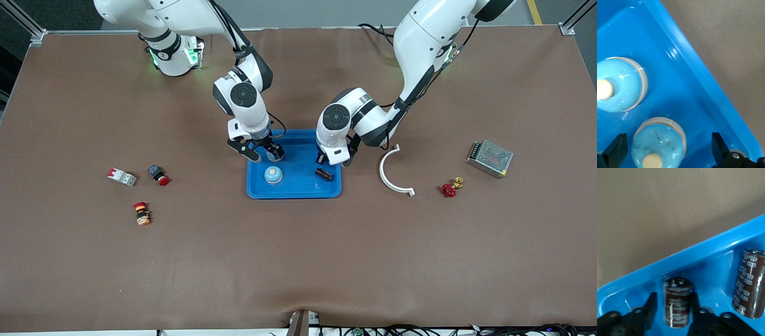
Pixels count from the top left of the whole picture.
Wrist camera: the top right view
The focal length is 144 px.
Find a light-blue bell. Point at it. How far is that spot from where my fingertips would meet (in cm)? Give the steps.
Where the fingertips would meet: at (669, 135), depth ≈ 16.4 cm
Light-blue bell: at (658, 144), depth ≈ 14.4 cm
Forward = object depth - fingertip depth = 14.4 - 16.4 = -2.0 cm
Right of the fingertips ≈ -0.9 cm
Down from the fingertips ≈ 0.2 cm
Straight-line distance = sqrt(forward^2 + right^2 + down^2) = sqrt((-2.0)^2 + (-0.9)^2 + 0.2^2) = 2.2 cm
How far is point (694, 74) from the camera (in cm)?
14.1
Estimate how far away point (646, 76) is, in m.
0.172
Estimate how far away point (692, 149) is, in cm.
18.3
